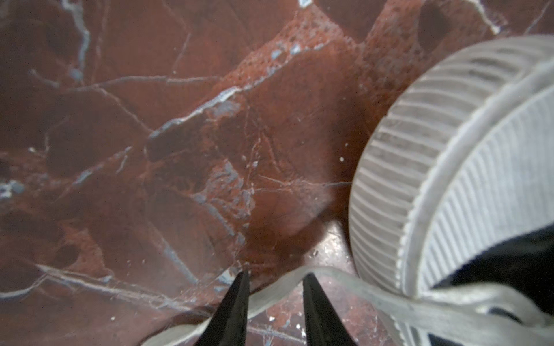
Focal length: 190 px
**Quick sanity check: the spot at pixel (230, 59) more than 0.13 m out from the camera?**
No.

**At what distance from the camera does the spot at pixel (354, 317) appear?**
0.108 m.

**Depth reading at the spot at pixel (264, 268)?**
0.099 m.

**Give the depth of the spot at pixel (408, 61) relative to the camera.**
0.082 m.

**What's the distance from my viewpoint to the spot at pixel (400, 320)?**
0.066 m.

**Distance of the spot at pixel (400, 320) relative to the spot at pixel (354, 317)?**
0.050 m.

